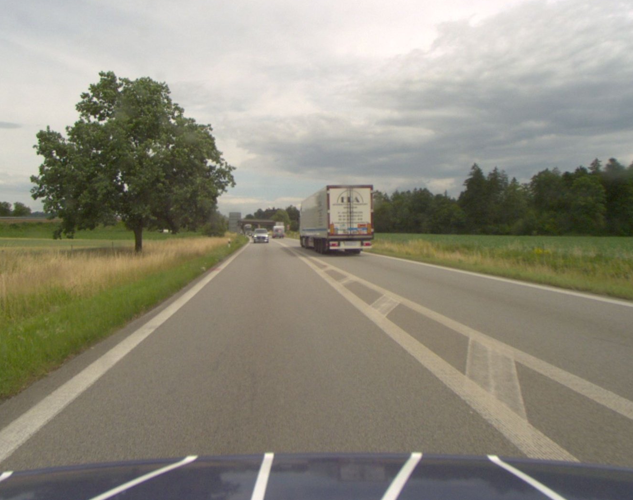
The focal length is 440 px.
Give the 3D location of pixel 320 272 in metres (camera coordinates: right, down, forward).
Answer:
(0.08, 0.83, 16.61)

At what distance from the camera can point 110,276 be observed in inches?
596

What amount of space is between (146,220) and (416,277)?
19.2m

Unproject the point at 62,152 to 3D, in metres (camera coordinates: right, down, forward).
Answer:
(-14.51, -5.55, 23.27)

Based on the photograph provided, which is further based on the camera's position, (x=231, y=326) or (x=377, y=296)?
(x=377, y=296)

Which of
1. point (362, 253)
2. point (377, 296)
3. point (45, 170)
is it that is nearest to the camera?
point (377, 296)

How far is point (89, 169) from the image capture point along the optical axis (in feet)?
75.9

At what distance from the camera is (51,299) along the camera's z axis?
946 cm

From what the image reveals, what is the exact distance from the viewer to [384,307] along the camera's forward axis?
9234 mm

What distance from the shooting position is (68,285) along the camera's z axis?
10060mm

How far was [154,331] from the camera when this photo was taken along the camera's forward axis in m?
7.60

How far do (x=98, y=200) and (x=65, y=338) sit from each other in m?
18.3

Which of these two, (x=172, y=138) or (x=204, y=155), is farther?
(x=172, y=138)

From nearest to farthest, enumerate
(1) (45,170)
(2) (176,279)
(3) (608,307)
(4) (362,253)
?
(3) (608,307) → (2) (176,279) → (4) (362,253) → (1) (45,170)

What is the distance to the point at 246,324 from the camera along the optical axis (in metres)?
7.57

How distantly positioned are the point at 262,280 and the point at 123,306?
240 inches

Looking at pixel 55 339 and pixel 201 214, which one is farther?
pixel 201 214

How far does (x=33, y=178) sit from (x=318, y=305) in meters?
21.2

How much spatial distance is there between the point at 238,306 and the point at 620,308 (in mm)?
7584

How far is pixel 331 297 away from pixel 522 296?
14.5ft

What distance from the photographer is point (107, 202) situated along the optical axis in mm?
23111

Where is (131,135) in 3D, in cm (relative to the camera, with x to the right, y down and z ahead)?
(-1192, -732, 2661)

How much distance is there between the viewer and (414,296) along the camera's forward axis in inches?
420
